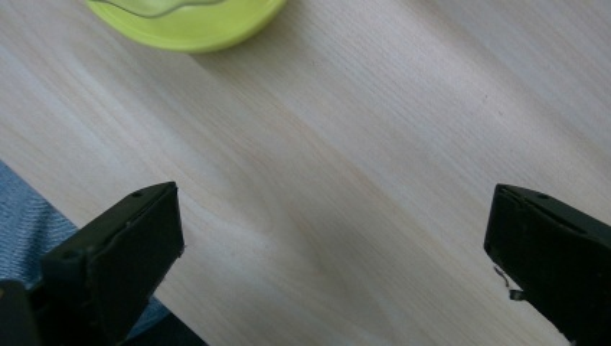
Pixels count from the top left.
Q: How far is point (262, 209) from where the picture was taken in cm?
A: 14.4 cm
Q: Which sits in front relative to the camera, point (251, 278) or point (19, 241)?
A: Point (251, 278)
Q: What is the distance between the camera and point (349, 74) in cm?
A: 14.3 cm
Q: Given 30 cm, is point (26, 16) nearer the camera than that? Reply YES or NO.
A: YES
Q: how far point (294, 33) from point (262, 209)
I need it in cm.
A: 8.2 cm
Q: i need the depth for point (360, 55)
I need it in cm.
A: 14.3 cm
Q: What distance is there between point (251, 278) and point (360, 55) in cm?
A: 11.4 cm
